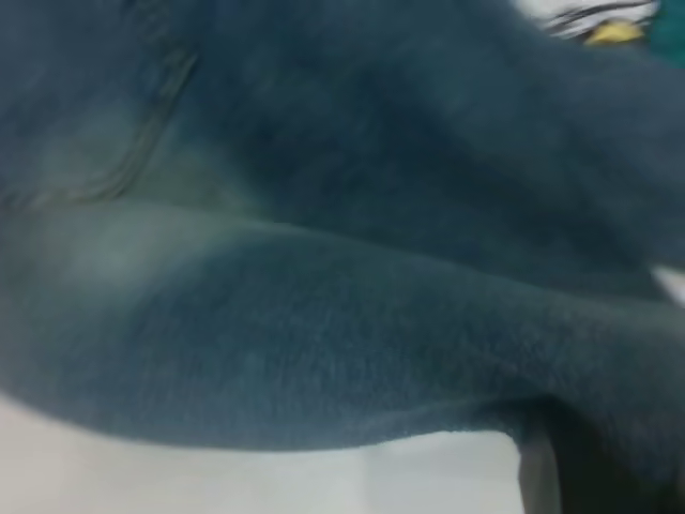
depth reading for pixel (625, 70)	26.1 centimeters
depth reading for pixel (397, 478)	25.4 centimeters
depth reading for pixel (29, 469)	27.7 centimeters
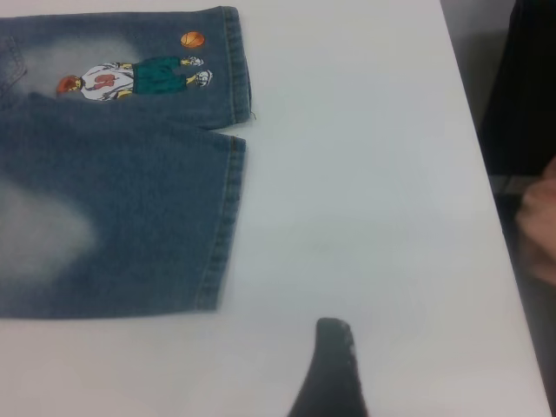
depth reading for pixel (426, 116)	54.9 centimeters
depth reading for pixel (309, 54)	60.6 centimeters
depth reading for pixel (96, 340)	42.5 centimeters
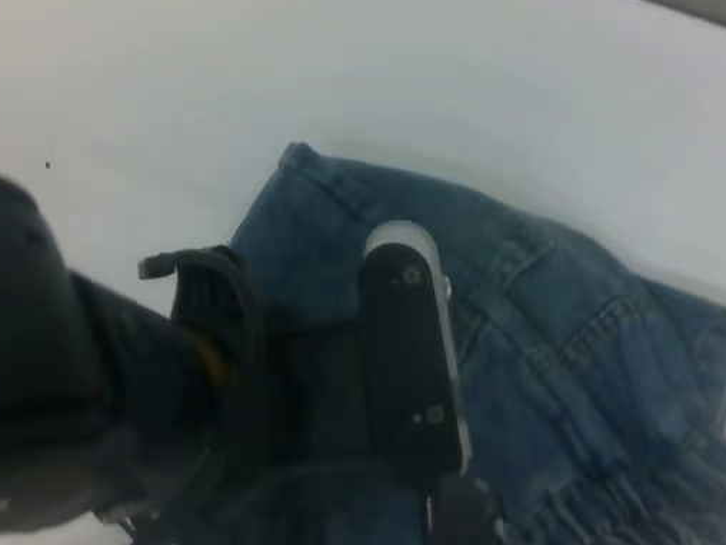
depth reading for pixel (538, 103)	47.0 centimeters
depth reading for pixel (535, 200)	45.2 centimeters
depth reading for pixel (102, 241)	49.6 centimeters
